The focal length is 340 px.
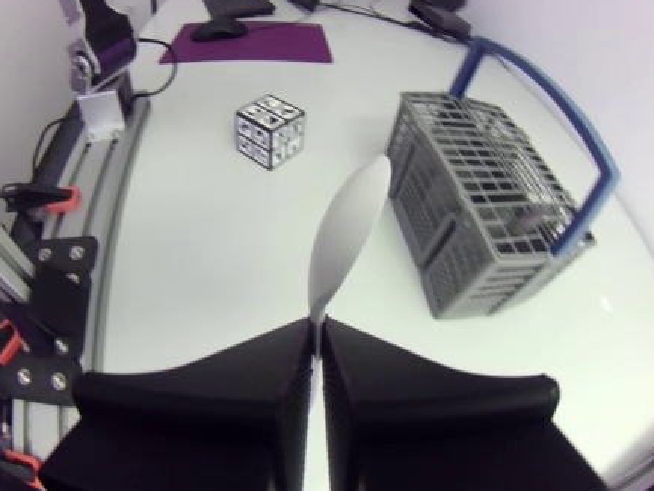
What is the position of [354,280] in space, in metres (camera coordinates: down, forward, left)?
(0.035, 0.340, -0.027)

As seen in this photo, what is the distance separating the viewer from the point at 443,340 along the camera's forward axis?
314 millimetres

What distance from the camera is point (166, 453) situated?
0.037 metres

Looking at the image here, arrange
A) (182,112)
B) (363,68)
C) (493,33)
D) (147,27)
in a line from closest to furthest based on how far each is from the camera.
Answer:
(182,112), (363,68), (147,27), (493,33)

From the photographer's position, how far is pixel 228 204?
1.221ft

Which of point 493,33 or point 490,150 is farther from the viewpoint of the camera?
point 493,33

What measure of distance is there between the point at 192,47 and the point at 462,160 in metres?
0.609

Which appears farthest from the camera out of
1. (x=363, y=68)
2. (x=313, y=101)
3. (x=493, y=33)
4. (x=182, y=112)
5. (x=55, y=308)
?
(x=493, y=33)

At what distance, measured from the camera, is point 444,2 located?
0.399 ft

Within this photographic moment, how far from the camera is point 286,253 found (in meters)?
0.347

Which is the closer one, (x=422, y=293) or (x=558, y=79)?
(x=422, y=293)

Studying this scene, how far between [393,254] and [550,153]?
0.469 m

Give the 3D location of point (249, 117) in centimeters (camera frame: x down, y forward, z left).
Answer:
(-14.9, 37.3, 8.9)

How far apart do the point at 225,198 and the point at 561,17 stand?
0.888 meters

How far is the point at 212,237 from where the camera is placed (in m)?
0.344

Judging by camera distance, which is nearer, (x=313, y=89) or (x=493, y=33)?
(x=313, y=89)

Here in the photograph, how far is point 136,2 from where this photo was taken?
6.027 ft

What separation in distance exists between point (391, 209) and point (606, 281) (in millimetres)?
364

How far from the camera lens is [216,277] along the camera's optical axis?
12.57 inches

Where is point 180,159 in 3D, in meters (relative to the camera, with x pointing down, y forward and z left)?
(-0.109, 0.402, 0.187)

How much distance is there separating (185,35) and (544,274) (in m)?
0.812

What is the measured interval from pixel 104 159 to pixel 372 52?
1.959 feet

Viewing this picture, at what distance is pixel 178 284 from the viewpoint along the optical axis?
12.14 inches
